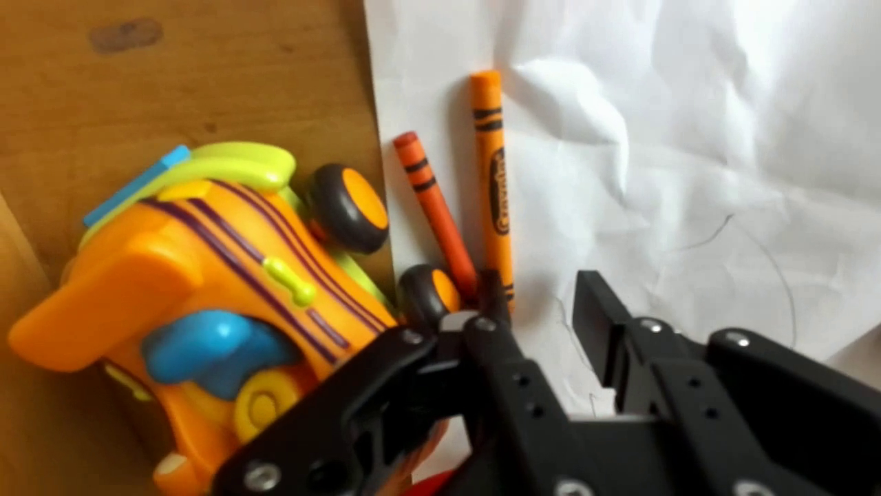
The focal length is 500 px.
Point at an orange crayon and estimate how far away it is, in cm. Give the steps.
Location: (491, 173)
Edges: (484, 71), (497, 270)
Span in the image = sqrt((497 - 484)**2 + (270 - 71)**2) = 199 px
Physical span ~ 6.3 cm
Distance = focal length * physical span / span in the image = 500 * 6.3 / 199 = 15.8 cm
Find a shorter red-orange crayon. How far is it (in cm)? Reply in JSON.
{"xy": [441, 214], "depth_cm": 15.7}
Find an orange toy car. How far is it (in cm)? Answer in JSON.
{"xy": [233, 275], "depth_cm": 12.2}
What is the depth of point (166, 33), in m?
0.135
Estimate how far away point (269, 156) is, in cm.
13.7
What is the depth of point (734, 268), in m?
0.173
